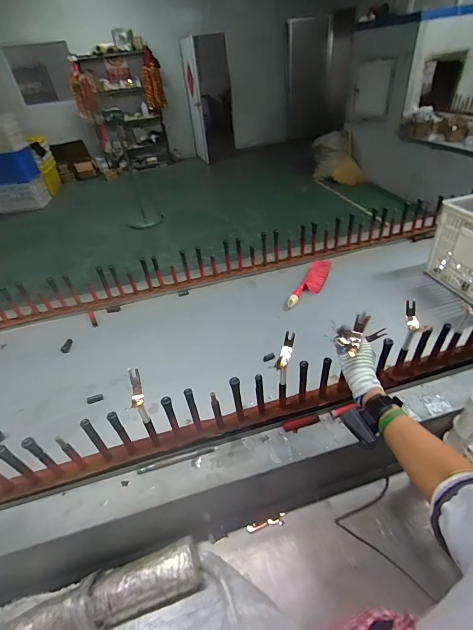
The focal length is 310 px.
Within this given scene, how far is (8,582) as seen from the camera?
0.726m

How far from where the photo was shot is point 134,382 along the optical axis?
0.641m

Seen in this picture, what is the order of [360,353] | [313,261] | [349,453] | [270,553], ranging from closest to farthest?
[360,353] → [270,553] → [349,453] → [313,261]

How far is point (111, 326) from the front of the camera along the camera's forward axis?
3.720 feet

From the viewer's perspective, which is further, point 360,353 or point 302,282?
point 302,282

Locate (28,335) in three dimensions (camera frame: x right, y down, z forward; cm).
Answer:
(-72.8, 7.2, 110.3)

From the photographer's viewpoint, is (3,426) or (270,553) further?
(3,426)

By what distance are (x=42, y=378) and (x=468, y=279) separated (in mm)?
1388

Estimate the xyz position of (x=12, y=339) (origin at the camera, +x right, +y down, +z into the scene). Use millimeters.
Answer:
(-779, 85, 1096)

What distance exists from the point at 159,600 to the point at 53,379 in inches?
25.95

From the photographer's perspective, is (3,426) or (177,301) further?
(177,301)

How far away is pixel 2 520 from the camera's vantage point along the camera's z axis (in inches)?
25.90

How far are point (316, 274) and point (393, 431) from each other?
2.457 ft

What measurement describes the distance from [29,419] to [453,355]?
3.666 ft

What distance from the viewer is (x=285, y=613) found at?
2.064 ft

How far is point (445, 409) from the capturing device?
74.2 cm

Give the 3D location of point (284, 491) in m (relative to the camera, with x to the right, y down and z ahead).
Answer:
(0.120, 0.439, 0.785)

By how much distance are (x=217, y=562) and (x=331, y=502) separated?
296 mm

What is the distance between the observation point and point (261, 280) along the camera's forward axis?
4.143ft

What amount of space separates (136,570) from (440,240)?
1.295 meters

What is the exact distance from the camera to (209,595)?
0.661 meters

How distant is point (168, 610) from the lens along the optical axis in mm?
641

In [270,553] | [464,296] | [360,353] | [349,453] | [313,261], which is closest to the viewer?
[360,353]
